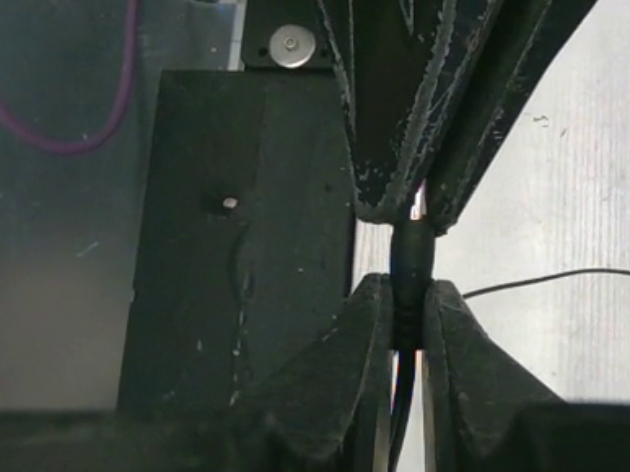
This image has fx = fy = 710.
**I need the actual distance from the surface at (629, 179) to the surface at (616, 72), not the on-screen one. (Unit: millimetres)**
Approximately 68 mm.

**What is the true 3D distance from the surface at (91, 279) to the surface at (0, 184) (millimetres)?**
Estimated: 92 mm.

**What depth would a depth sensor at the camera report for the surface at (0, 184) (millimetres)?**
488 mm from the camera.

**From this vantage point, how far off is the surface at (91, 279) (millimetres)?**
The camera is 461 mm from the surface at (91, 279).

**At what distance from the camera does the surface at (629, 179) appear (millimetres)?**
About 394 mm.

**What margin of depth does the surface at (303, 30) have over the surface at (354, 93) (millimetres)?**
Looks like 310 mm.

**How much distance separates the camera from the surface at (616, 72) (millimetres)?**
Approximately 407 mm.

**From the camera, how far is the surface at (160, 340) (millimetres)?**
442 mm or so.

